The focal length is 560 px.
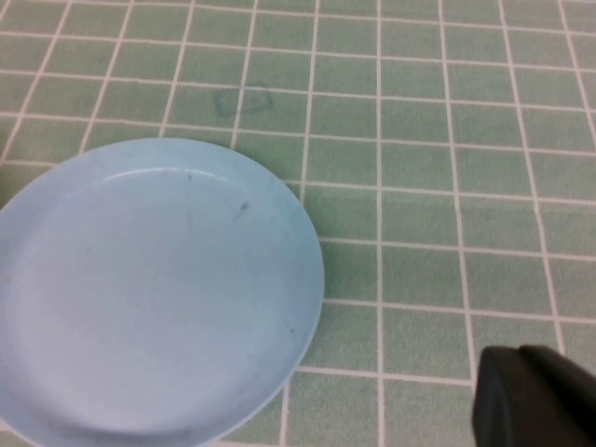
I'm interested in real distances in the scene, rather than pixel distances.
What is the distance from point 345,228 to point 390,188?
43 mm

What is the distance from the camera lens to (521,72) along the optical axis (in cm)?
41.5

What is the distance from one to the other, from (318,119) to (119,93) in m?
0.139

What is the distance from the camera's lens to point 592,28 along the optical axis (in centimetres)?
44.3

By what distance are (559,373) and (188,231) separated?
259 millimetres

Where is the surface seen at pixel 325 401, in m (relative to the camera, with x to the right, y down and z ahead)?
(0.017, 0.086, 0.285)

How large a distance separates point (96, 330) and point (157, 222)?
72 millimetres

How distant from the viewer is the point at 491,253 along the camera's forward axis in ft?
1.091

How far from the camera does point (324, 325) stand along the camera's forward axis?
12.04 inches

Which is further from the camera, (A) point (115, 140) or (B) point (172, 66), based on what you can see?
(B) point (172, 66)

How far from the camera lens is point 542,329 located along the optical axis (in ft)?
1.013

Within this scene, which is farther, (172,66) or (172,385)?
(172,66)

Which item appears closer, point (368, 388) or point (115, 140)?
point (368, 388)

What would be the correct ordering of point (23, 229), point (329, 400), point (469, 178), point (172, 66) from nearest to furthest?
point (329, 400) < point (23, 229) < point (469, 178) < point (172, 66)

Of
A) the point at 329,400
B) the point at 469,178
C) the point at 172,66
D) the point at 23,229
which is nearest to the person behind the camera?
the point at 329,400

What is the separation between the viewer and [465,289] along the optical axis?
1.049ft

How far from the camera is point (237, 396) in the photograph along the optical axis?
0.920 feet

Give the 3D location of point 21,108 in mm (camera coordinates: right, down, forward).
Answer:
(-181, -83, 383)

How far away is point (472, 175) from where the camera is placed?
1.190 ft

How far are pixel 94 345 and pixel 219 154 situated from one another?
0.430ft

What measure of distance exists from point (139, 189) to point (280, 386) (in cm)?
15.3

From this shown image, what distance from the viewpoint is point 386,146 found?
374 millimetres

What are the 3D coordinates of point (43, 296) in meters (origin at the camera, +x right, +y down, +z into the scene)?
(-0.135, 0.036, 0.310)
